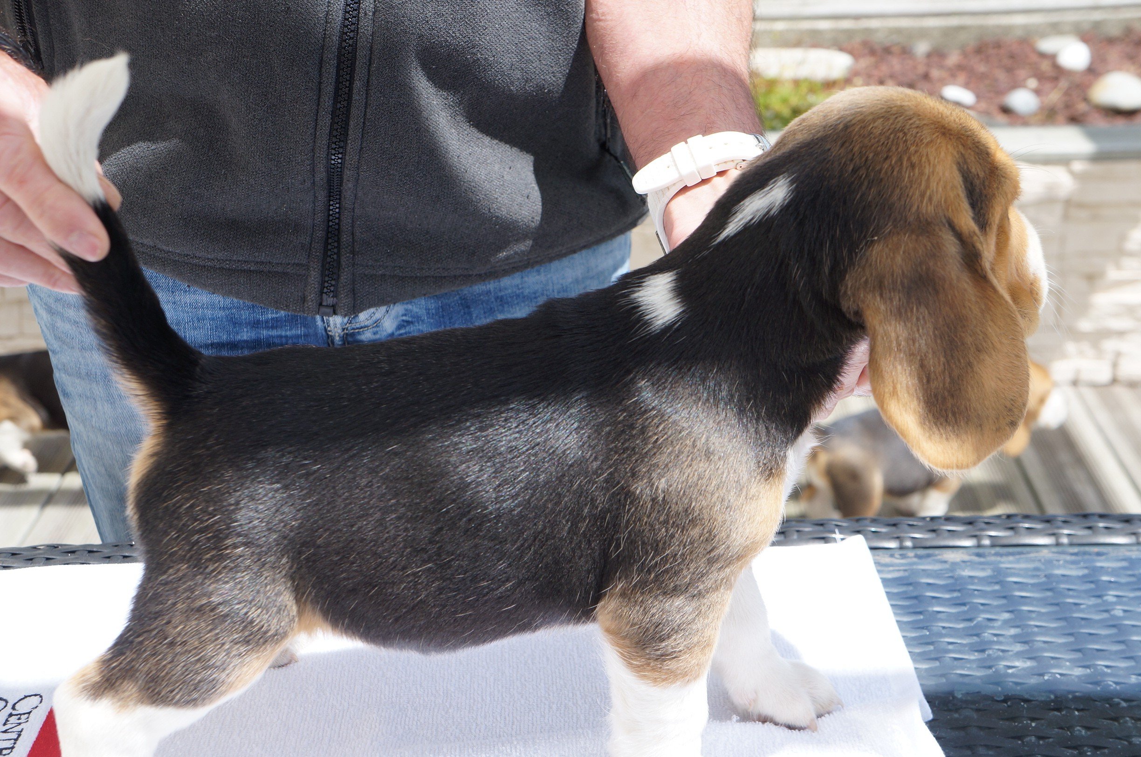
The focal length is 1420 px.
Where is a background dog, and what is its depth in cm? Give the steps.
Pixel: (894, 468)
Edges: (800, 493), (1065, 409)
Size in the image = sqrt((1065 - 800)^2 + (493 - 409)^2) = 278 px
True size: about 26.6 cm
Depth = focal length * true size / size in the image = 1420 * 26.6 / 278 = 135.9 cm
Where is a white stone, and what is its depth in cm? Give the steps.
Pixel: (801, 63)
Edges: (750, 61), (852, 64)
Size in the image = sqrt((852 - 750)^2 + (64 - 61)^2) = 102 px
True size: about 13.5 cm
Depth = focal length * true size / size in the image = 1420 * 13.5 / 102 = 187.9 cm
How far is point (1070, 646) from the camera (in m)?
0.839
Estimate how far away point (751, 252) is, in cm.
63.4
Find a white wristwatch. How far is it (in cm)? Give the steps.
Pixel: (693, 168)
Edges: (646, 196), (758, 134)
Size in the image = sqrt((758 - 646)^2 + (196 - 134)^2) = 128 px
True size: about 6.8 cm
Depth = focal length * true size / size in the image = 1420 * 6.8 / 128 = 75.4 cm
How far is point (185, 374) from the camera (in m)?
0.641
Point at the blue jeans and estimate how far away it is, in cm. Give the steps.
Pixel: (260, 330)
Edges: (64, 403), (625, 252)
Size in the image = sqrt((625 - 64)^2 + (403 - 252)^2) = 581 px
True size: about 35.0 cm
Depth = focal length * true size / size in the image = 1420 * 35.0 / 581 = 85.5 cm
